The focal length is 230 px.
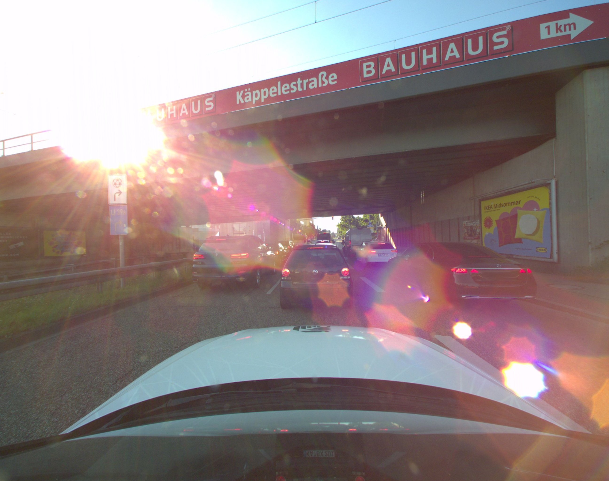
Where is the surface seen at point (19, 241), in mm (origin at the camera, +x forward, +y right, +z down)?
(19687, -24958, 184)

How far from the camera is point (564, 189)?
7.32 meters

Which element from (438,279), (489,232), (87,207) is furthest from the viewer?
(87,207)

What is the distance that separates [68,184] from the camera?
1479 centimetres

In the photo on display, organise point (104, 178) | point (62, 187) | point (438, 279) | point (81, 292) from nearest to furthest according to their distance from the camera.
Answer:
point (438, 279)
point (81, 292)
point (104, 178)
point (62, 187)

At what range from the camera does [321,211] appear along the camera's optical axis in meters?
30.0

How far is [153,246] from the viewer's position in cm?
3433

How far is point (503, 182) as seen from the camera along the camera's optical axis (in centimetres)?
997

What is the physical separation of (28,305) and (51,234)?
83.7ft

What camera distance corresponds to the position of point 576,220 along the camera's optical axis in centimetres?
702

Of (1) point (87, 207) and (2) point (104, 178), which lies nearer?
(2) point (104, 178)

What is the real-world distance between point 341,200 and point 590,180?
15746 millimetres

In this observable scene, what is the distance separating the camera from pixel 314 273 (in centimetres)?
475

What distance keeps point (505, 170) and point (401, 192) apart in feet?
28.6

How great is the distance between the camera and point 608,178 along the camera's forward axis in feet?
21.6

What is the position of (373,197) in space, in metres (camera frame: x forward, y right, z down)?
(20.01, 5.72, -3.64)

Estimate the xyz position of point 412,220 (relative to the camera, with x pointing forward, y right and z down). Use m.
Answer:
(21.57, 9.82, -1.75)

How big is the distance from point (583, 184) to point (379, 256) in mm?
7369

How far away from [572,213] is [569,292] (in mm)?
3378

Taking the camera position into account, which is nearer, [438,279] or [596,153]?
[438,279]

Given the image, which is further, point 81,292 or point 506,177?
point 506,177

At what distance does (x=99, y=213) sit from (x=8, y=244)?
6492 mm

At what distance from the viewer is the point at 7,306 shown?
532 cm
